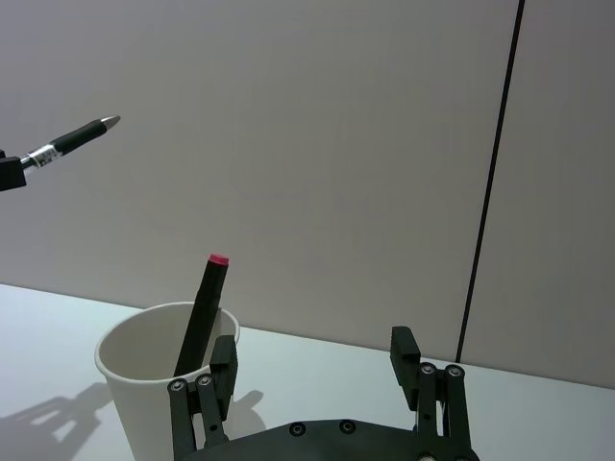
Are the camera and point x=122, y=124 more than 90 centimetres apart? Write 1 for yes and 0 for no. 0
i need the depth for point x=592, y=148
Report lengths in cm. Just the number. 30.8
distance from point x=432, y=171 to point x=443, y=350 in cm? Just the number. 19.6
